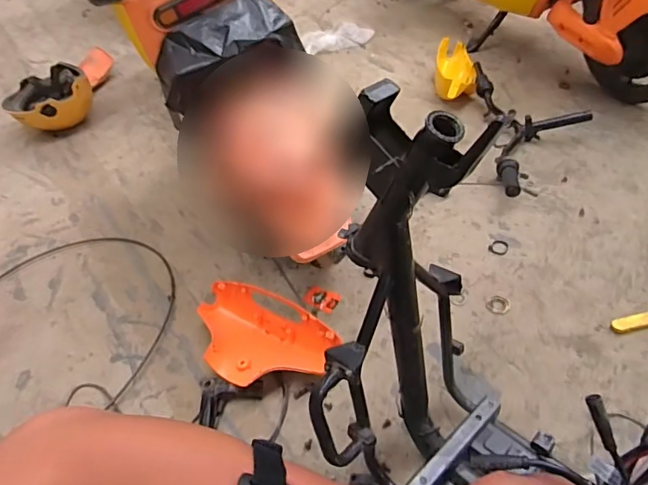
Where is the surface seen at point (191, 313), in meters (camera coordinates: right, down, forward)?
(-0.278, 0.149, 1.055)

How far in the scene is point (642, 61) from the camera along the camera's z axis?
142.5 cm

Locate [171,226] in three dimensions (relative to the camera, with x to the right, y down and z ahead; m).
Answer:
(-0.384, -0.040, 1.268)

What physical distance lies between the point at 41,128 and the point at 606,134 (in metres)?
1.680

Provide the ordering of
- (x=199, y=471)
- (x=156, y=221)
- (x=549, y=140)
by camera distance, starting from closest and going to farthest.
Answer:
(x=199, y=471), (x=156, y=221), (x=549, y=140)

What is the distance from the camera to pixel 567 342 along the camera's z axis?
961mm

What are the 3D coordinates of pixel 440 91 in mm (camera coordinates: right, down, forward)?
(363, -469, 1564)

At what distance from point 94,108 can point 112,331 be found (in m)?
0.994

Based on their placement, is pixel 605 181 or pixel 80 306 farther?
pixel 605 181

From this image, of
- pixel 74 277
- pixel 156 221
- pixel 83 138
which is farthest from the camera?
pixel 83 138

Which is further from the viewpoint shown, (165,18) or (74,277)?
(74,277)

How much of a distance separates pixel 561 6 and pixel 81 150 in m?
1.532

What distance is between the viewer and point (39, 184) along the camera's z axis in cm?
142.0

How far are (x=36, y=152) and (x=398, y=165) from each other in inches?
55.26

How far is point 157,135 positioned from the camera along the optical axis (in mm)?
1606

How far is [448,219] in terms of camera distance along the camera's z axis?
1231 millimetres

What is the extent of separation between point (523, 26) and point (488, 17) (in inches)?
8.09

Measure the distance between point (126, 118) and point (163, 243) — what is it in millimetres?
672

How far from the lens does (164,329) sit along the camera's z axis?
3.369ft

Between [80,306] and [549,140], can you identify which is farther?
[549,140]

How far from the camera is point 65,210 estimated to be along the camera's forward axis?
1329mm

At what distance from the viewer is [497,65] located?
1756mm

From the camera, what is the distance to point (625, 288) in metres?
1.052
